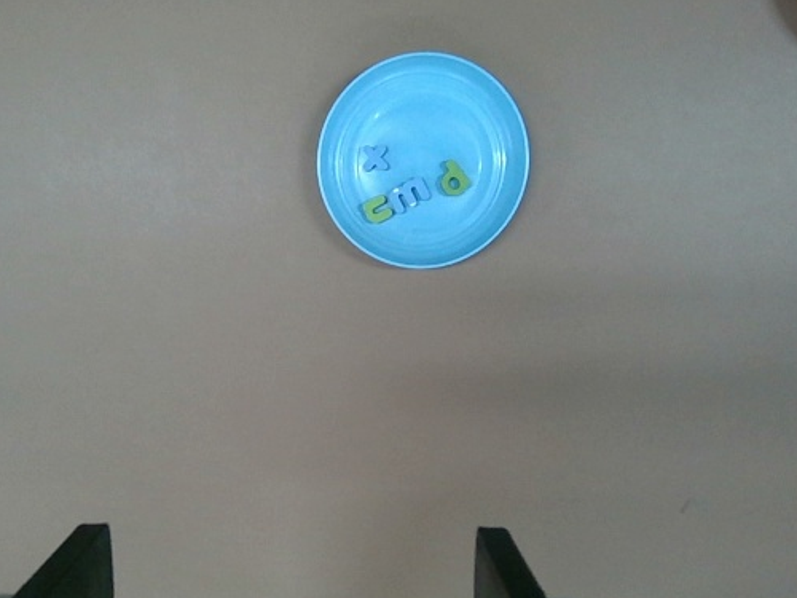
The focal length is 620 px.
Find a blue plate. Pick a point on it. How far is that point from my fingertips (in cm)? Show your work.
Where the fingertips would meet: at (293, 562), depth: about 16.4 cm
Blue plate: at (424, 139), depth: about 60.0 cm
Forward = object depth - fingertip depth = 60.0 - 16.4 = 43.6 cm
Right of the fingertips: about 10.1 cm
Down from the fingertips: about -24.6 cm
Distance = sqrt(forward^2 + right^2 + down^2) = sqrt(43.6^2 + 10.1^2 + (-24.6)^2) = 51.1 cm
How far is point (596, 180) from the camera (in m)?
0.605
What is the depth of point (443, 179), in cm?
60.5
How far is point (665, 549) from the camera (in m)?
0.669
